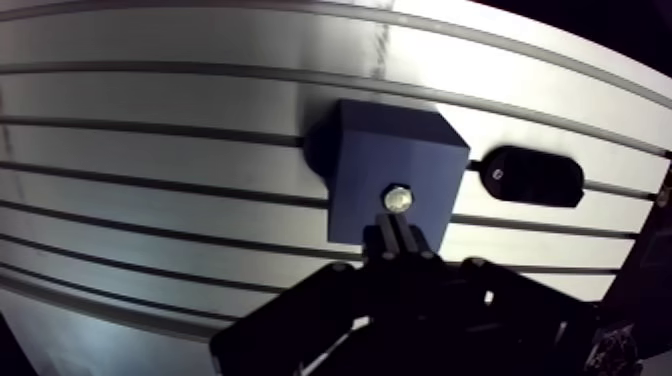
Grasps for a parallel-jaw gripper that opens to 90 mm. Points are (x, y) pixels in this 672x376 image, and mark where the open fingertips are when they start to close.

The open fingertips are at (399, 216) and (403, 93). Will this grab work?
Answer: Yes

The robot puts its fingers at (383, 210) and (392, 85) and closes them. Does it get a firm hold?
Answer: Yes

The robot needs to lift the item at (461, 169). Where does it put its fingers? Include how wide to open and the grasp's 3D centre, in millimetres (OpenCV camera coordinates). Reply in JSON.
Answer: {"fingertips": [[390, 102], [408, 215]], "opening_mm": 81, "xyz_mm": [50, -19, 243]}

